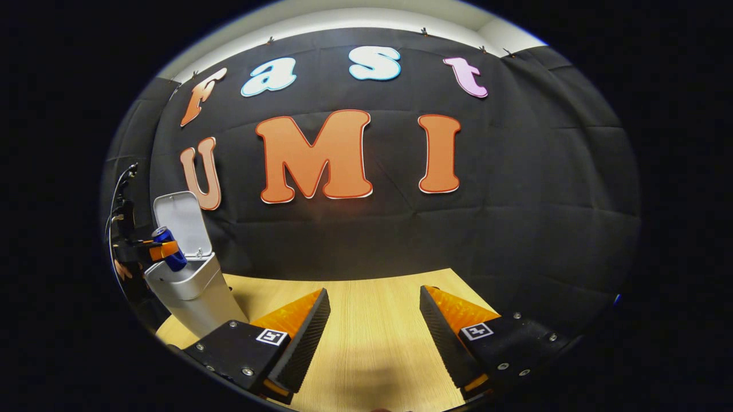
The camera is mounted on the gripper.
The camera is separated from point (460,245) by 64.5 cm.
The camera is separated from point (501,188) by 59.0 cm.
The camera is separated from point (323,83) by 45.0 cm.
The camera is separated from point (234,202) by 52.4 cm.
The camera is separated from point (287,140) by 48.5 cm.
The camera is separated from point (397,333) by 37.2 cm.
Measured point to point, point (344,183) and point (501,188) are 61.4 cm apart.
